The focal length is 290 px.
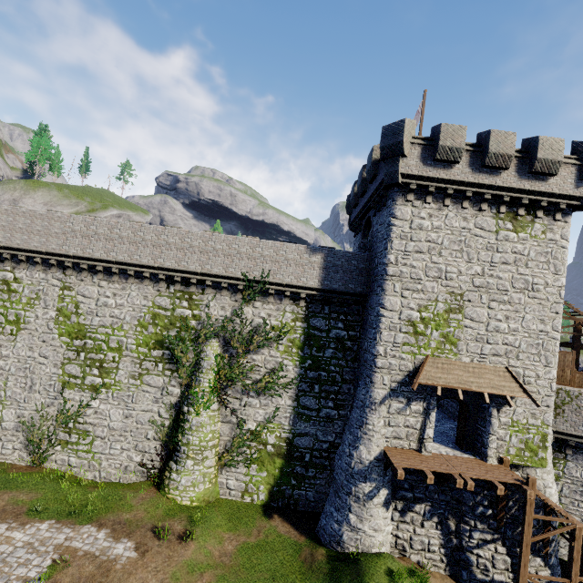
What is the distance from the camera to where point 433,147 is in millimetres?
15492

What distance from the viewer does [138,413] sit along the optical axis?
60.2 feet

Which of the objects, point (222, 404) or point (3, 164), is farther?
point (3, 164)

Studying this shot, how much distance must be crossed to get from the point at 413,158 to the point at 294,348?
1276 centimetres

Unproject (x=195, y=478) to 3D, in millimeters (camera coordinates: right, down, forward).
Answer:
(-5630, 10967, 17078)

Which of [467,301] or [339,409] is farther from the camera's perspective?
[339,409]

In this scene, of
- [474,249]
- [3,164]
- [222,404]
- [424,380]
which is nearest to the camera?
[424,380]

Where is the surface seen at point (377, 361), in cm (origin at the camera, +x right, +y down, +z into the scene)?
(459, 372, 1555)

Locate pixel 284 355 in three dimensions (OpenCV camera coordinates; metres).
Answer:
(-0.43, 4.07, 18.48)

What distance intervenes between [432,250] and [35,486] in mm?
25392

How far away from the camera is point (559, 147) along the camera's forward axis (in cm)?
1495

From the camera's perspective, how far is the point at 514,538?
14.8m

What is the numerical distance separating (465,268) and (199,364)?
53.4 ft

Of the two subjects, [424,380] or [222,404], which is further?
[222,404]

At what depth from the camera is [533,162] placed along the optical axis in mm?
15125

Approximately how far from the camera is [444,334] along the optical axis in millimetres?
15555

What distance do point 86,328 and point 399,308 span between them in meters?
19.2

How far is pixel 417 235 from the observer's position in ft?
51.8

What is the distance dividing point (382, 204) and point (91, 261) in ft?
59.9

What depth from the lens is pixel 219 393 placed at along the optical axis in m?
18.0

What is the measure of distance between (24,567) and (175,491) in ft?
21.2

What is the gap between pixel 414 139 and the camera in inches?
611

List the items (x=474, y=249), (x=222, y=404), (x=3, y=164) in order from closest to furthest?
(x=474, y=249) < (x=222, y=404) < (x=3, y=164)
